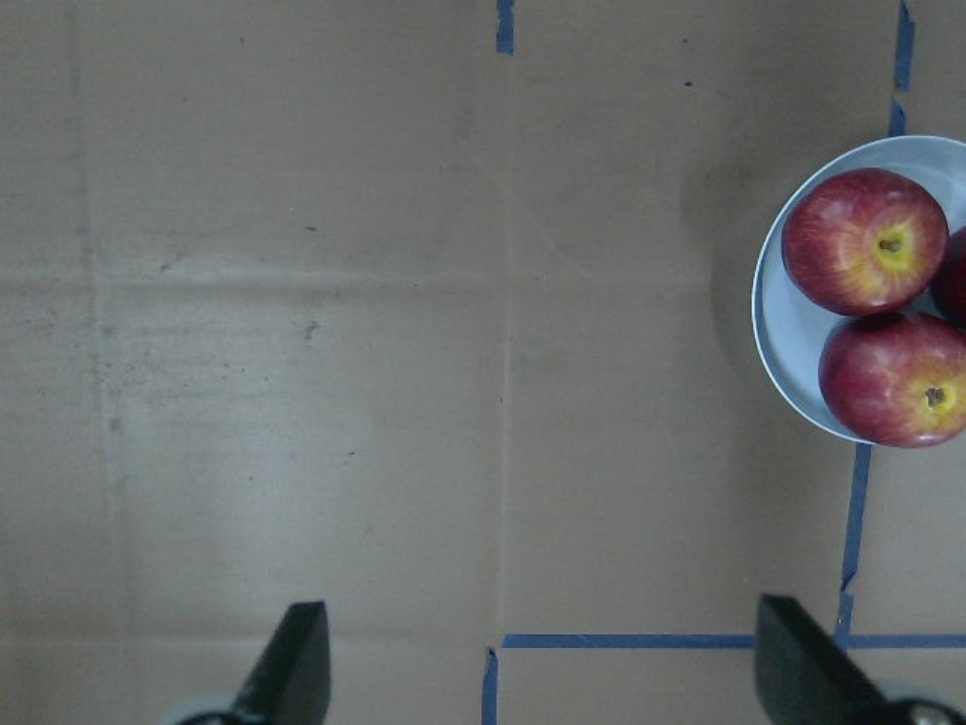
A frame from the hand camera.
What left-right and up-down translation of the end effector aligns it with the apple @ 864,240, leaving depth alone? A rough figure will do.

18 cm to the right and 10 cm up.

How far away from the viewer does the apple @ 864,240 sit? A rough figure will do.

36 cm.

